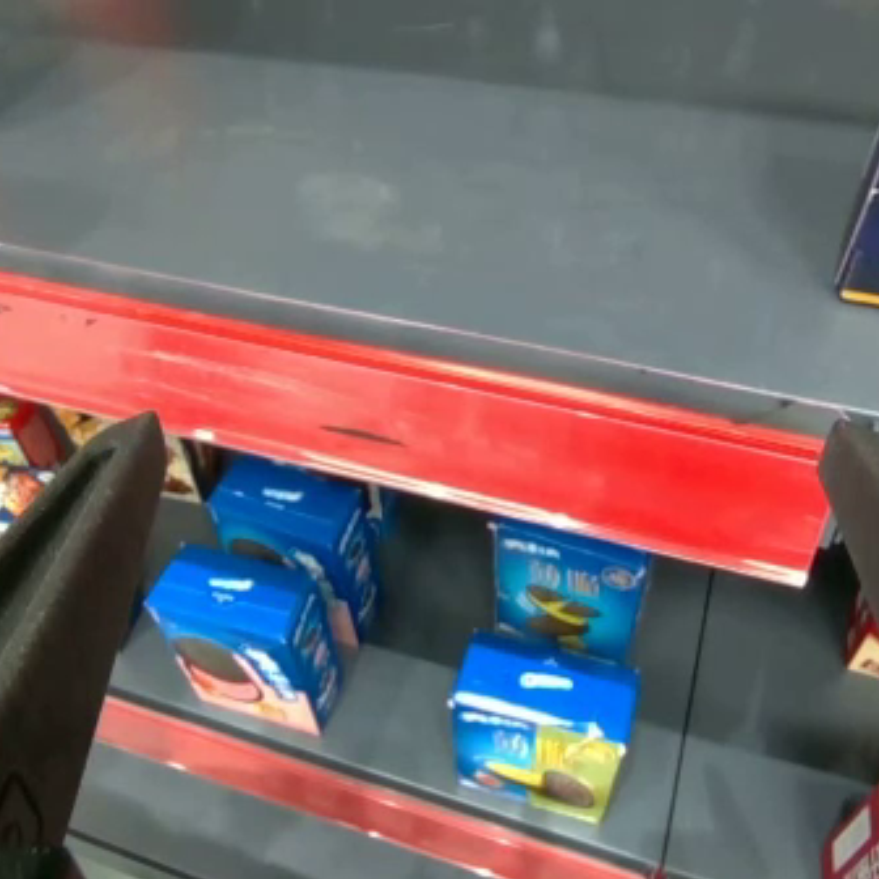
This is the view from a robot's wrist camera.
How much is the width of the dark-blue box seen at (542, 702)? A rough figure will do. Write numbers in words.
ten centimetres
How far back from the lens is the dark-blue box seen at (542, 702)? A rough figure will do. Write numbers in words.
forty-nine centimetres
